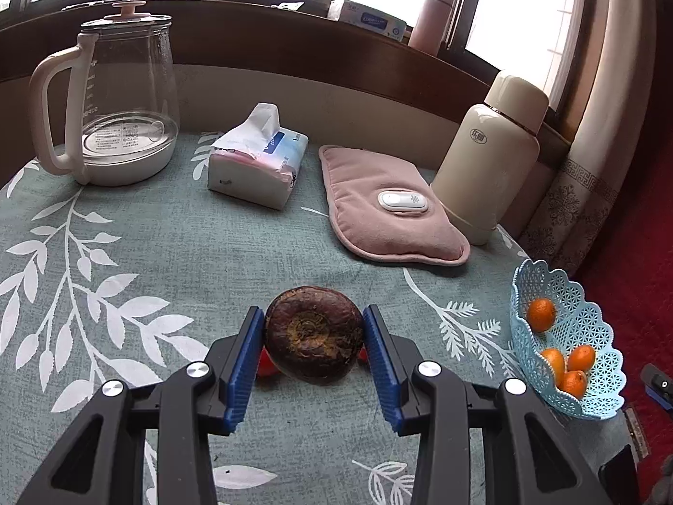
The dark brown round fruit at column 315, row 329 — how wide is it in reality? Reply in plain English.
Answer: About 38 mm, judging by the image.
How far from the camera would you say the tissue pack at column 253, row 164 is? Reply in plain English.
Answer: Around 293 mm.
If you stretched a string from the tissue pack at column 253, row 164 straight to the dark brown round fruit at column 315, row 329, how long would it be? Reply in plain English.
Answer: The distance is about 224 mm.
